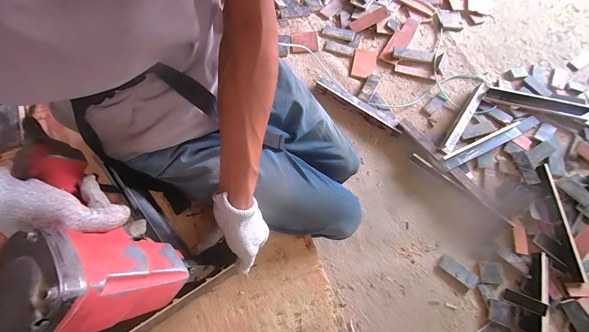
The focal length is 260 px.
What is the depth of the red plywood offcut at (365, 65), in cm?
151.4
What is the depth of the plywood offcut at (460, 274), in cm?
104.8
